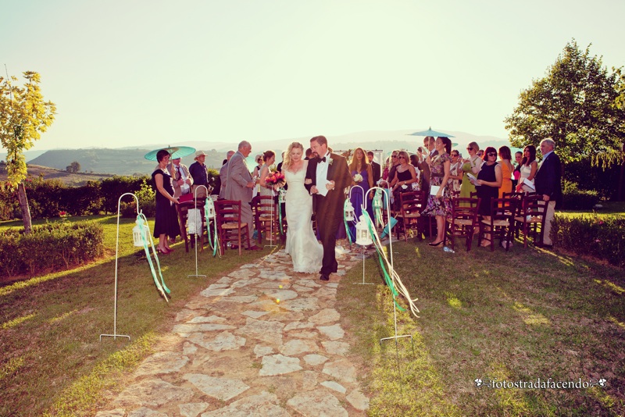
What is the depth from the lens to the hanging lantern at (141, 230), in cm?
441.0
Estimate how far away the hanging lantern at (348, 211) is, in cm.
586.7
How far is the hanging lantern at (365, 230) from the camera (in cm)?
488.3
